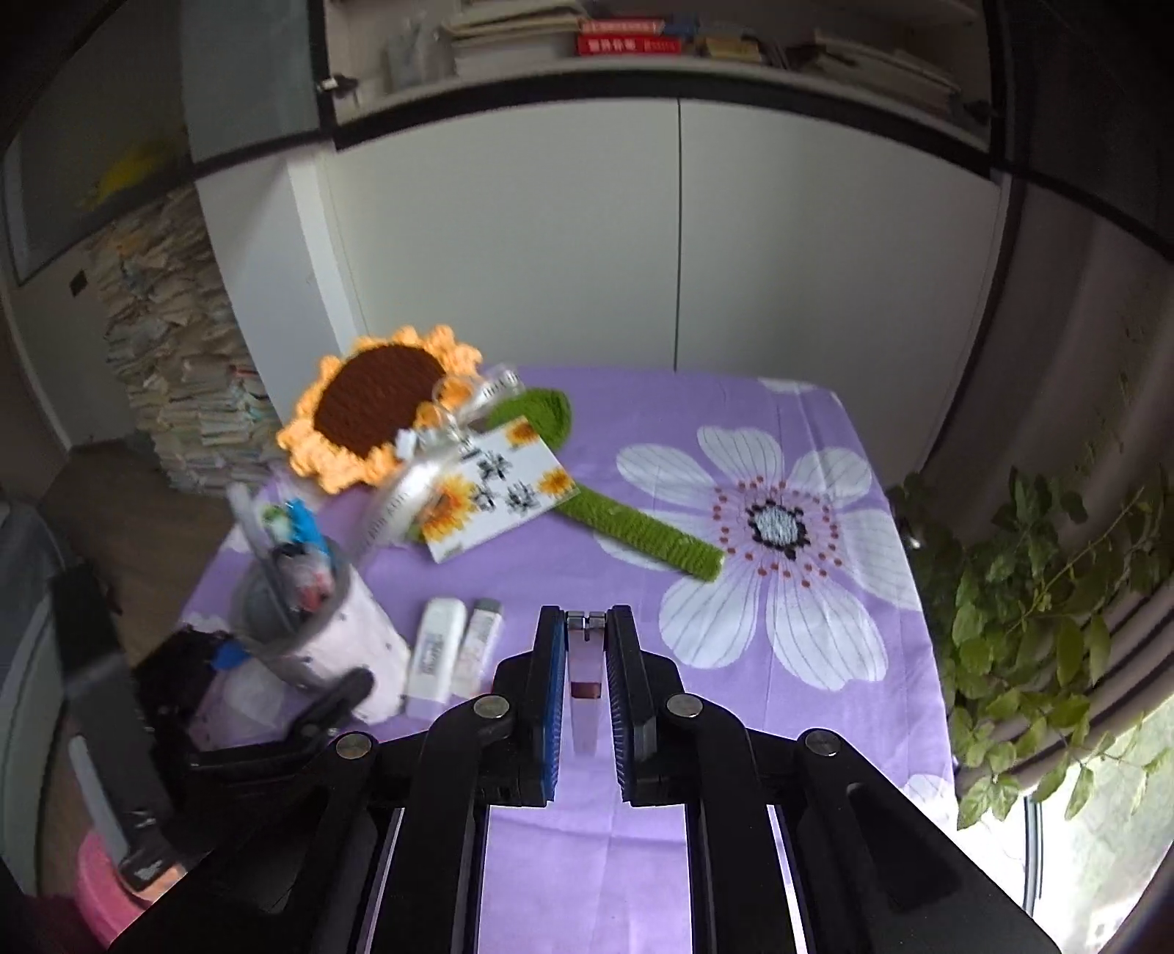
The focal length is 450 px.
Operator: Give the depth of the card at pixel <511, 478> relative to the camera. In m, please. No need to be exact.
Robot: 0.32
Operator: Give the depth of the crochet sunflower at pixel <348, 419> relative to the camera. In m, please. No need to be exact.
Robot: 0.34
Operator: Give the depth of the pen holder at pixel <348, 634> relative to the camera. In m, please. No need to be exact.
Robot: 0.18
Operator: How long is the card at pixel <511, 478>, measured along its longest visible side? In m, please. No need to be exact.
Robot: 0.11
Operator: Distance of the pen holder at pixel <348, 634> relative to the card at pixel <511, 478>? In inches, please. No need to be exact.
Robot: 7
